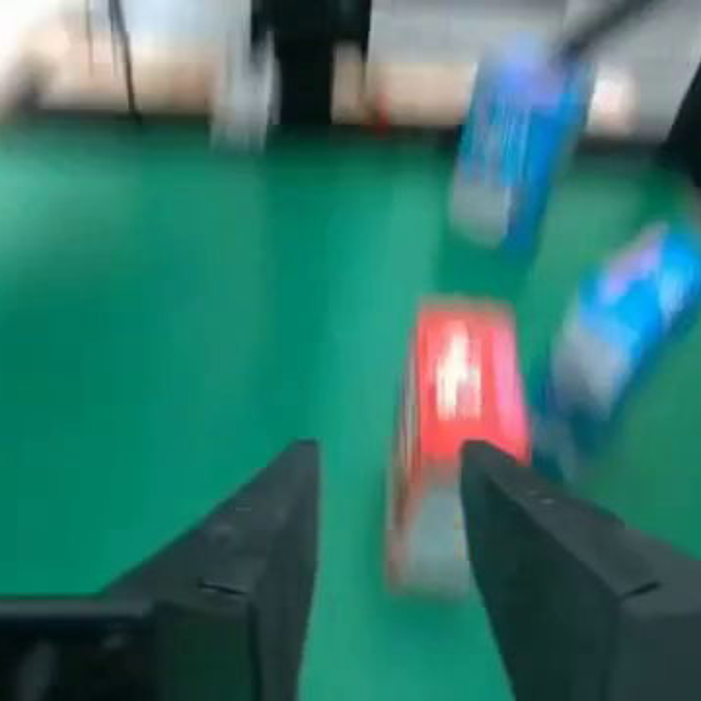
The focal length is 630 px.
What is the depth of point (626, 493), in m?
0.367
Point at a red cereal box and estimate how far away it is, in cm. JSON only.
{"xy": [466, 386], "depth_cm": 24.8}
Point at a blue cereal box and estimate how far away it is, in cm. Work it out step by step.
Location: (530, 90)
Opposite edges: (464, 130), (565, 159)
Apparent size = √((565 - 464)² + (159 - 130)²) = 105 px
Real size ≈ 7.7 cm
Depth = focal length · real size / apparent size = 630 · 7.7 / 105 = 46.2 cm
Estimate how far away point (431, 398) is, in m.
0.245
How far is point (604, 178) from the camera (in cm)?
59.3
